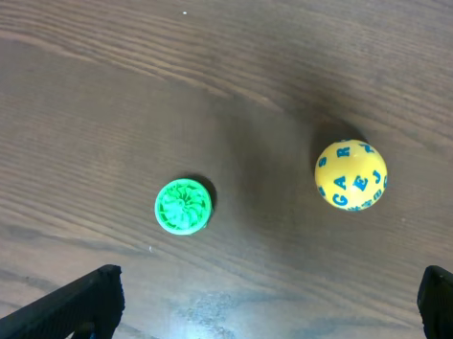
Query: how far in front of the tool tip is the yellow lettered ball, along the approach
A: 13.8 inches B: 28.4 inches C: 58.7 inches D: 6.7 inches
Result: D: 6.7 inches
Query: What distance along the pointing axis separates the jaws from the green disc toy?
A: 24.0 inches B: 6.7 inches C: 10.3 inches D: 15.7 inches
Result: B: 6.7 inches
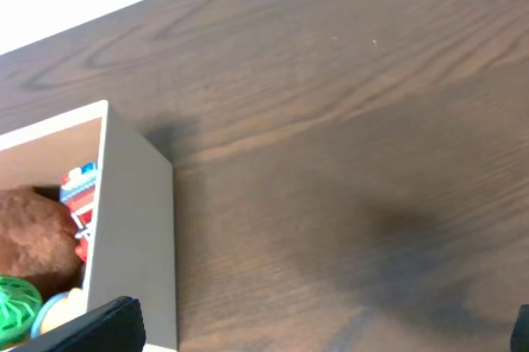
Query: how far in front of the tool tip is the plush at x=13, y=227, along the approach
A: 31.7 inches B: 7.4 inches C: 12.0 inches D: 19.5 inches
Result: B: 7.4 inches
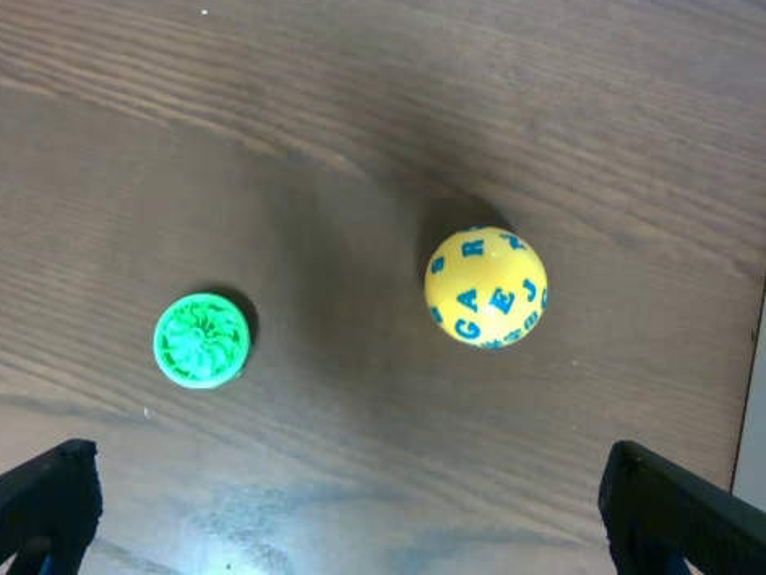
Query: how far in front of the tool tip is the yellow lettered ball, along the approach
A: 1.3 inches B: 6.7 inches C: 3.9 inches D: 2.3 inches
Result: B: 6.7 inches
